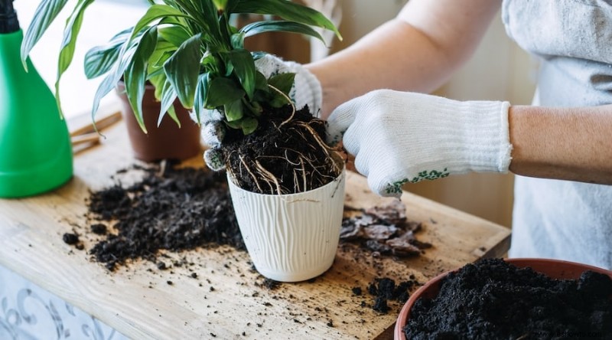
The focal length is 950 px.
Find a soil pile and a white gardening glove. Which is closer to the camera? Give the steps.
Soil pile: at (163, 215), depth ≈ 113.1 cm
White gardening glove: at (421, 137), depth ≈ 92.0 cm
Compare the depths: 92.0 < 113.1
Closer to the camera: white gardening glove
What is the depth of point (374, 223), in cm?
110.3
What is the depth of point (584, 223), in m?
1.037
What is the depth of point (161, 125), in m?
1.259
